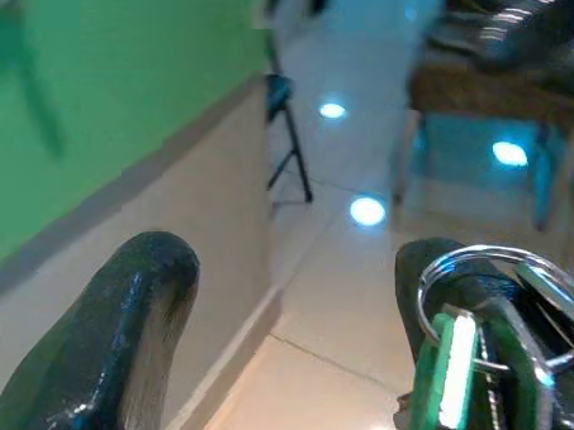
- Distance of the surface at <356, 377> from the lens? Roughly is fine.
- Along the camera's viewing axis, the surface at <356, 377> is 98 centimeters out.
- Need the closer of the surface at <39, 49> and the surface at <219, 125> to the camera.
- From the camera's viewpoint, the closer of the surface at <39, 49> and the surface at <219, 125> is the surface at <39, 49>.
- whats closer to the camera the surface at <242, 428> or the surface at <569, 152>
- Measured from the camera, the closer of the surface at <242, 428> and the surface at <569, 152> is the surface at <242, 428>.
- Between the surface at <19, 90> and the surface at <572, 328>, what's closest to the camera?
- Looking at the surface at <19, 90> and the surface at <572, 328>, what sits nearer the lens is the surface at <572, 328>.
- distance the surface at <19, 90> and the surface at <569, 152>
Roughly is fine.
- Going straight from the surface at <19, 90> to the surface at <569, 152> covers 114 centimeters.
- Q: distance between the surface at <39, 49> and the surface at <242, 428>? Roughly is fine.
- The surface at <39, 49> and the surface at <242, 428> are 75 centimeters apart.
